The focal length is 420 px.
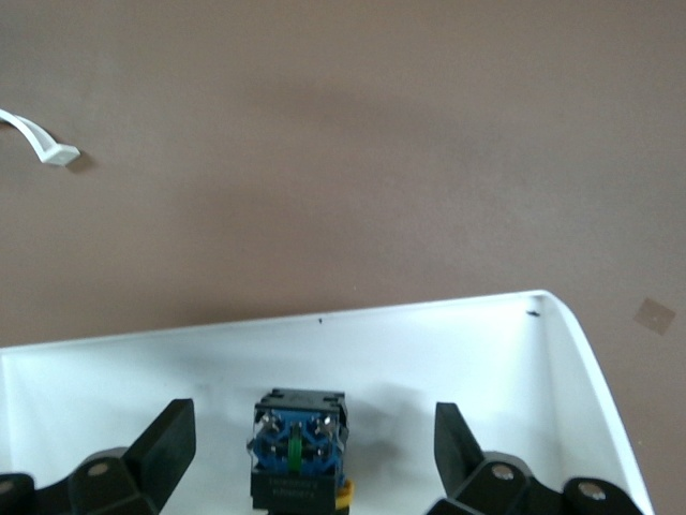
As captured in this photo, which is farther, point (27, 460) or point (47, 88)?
point (47, 88)

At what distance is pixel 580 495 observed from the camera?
0.310 feet

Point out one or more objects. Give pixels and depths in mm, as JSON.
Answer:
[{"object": "button", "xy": [298, 451], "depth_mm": 162}]

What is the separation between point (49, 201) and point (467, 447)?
46.9 centimetres

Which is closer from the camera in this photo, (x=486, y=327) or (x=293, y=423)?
(x=293, y=423)

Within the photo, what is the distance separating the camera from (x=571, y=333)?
6.96 inches

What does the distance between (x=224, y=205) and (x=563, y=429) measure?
335 mm

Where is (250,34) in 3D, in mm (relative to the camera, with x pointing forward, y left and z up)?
(404, 94, 220)

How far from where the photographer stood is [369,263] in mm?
395

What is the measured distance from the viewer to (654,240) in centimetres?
37.4

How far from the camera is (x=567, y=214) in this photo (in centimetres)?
38.1

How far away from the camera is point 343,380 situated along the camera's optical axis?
0.200m

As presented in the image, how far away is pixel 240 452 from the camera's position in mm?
207

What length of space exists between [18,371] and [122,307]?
21.0 centimetres

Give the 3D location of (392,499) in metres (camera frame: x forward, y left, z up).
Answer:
(0.204, -0.023, -0.119)

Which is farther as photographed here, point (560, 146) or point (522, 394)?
point (560, 146)

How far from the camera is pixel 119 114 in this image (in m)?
0.415

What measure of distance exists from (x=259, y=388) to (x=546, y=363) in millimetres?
136
